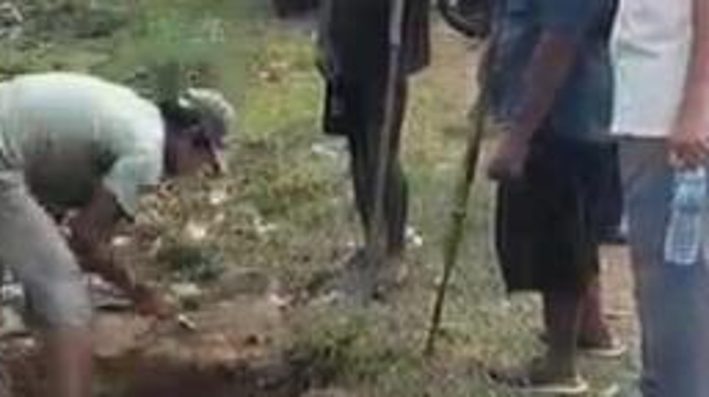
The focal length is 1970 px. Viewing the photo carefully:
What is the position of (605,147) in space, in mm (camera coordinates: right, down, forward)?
(692, -141, 5449)

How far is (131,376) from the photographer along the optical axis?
6263 mm

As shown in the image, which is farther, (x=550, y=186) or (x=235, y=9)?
(x=235, y=9)

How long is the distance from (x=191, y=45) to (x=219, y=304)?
6724mm

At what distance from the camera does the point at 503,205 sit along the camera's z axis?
5497 mm

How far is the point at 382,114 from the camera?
668 cm

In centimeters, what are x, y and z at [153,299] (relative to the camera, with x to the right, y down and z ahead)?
(-67, 33, 652)

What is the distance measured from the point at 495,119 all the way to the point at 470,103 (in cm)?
310

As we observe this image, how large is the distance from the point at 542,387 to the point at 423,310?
0.97 meters

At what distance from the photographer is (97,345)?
6.32 m

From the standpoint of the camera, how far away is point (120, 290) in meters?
6.21

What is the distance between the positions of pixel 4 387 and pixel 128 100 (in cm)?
116

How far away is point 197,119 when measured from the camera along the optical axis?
206 inches

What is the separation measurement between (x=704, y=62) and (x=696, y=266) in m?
0.48

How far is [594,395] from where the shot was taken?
5.46m

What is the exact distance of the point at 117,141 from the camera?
516cm

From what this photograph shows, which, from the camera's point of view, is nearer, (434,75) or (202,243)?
(202,243)

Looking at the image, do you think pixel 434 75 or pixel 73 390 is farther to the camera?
pixel 434 75

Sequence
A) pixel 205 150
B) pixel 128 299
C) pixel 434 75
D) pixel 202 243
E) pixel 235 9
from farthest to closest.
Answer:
pixel 235 9, pixel 434 75, pixel 202 243, pixel 128 299, pixel 205 150

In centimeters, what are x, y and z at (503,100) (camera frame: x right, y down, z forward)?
(47, -31, 622)

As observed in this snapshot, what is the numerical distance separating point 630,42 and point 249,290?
2953mm

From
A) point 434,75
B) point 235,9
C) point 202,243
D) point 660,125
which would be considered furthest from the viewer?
point 235,9

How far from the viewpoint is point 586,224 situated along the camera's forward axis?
548 centimetres
